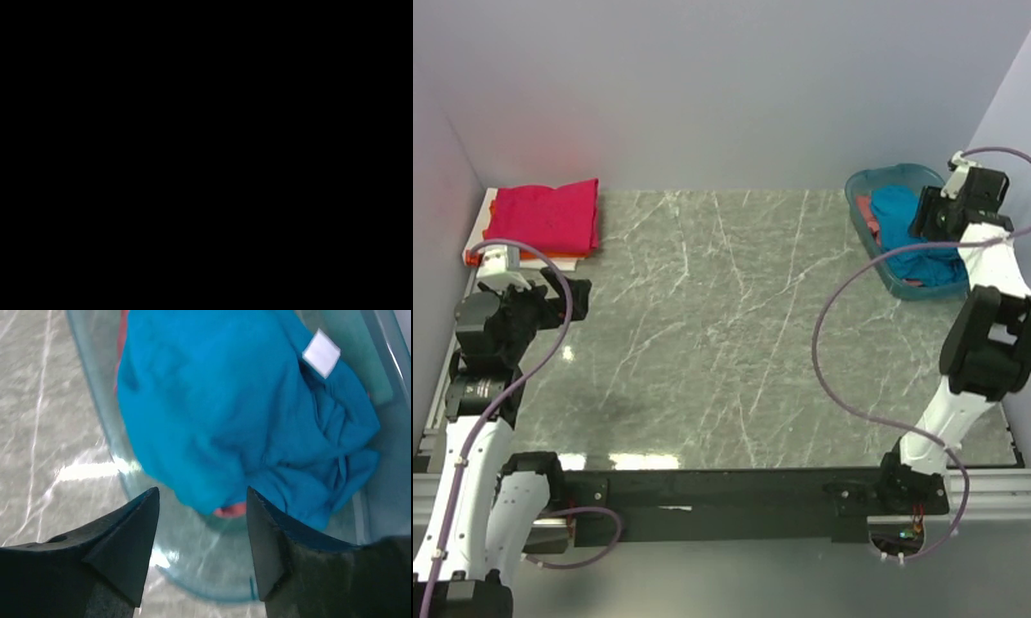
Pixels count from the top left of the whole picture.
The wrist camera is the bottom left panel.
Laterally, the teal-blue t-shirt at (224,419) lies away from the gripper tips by 1.5 cm right.
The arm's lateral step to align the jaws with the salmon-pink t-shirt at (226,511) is 2.2 cm right.
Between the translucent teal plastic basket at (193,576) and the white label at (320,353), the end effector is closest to the white label.
